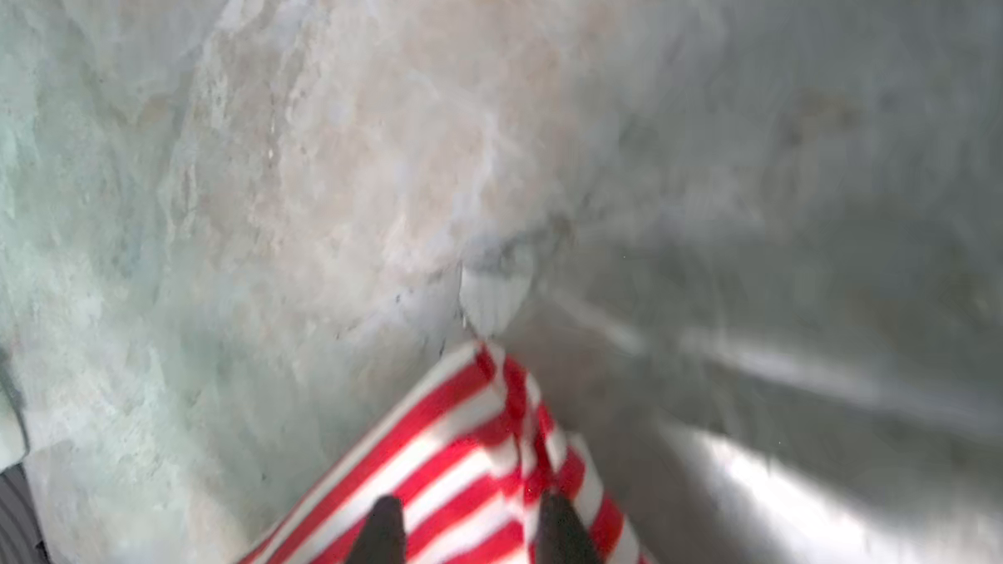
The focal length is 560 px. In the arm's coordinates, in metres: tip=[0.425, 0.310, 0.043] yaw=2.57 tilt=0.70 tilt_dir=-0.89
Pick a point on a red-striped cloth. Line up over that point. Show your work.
Red-striped cloth: pixel (471, 450)
Going straight down, the gripper lands at: (534, 447)
Error right in the image ~ -0.014 m
Error up in the image ~ -0.006 m
Image right, in the arm's axes = (cos(yaw), sin(yaw)) = (cos(2.57), sin(2.57)) = (-0.841, 0.541)
Image up, in the arm's axes = (-sin(yaw), cos(yaw)) = (-0.541, -0.841)
Move = error right * image right + error up * image up = -0.014 * (-0.841, 0.541) + (-0.006) * (-0.541, -0.841) = (0.015, -0.003) m
New position = tip + move = (0.425, 0.310) + (0.015, -0.003) = (0.440, 0.307) m
Length of the move = sqrt(0.015**2 + (-0.003)**2) = 0.015 m
Lined up already (within 0.02 m)? 0.015 < 0.02, so yes
